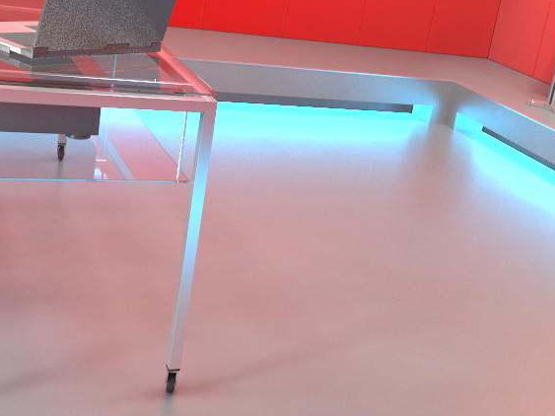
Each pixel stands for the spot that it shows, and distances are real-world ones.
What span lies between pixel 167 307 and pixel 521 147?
2720 millimetres

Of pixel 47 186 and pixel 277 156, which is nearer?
pixel 47 186

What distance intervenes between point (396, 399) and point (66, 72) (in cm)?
106

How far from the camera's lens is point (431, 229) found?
3.20 m

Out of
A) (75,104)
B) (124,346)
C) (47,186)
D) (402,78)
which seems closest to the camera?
(75,104)

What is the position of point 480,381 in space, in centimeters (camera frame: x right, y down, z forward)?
(52, 44, 221)

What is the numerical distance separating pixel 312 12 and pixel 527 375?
10.9 feet

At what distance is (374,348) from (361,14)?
335 centimetres

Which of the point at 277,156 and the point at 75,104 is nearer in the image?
the point at 75,104

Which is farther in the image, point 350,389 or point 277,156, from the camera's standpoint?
point 277,156

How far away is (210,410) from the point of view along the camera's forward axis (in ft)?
6.37

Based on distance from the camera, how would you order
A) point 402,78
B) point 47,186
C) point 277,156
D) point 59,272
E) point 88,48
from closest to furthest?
point 88,48, point 59,272, point 47,186, point 277,156, point 402,78

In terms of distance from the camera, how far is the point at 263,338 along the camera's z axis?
7.44 ft

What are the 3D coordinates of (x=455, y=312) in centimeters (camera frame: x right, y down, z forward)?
(53, 31, 257)

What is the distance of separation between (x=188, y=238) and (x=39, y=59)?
18.1 inches

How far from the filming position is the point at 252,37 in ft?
16.3

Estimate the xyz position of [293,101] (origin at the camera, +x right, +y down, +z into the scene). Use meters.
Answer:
(0.08, -0.57, 4.64)

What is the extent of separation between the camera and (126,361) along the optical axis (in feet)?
6.82

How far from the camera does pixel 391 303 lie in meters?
2.57

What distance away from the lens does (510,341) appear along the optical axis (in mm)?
2444

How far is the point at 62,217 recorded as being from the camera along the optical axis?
2805mm

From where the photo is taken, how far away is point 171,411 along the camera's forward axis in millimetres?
1919

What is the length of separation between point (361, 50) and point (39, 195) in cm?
271
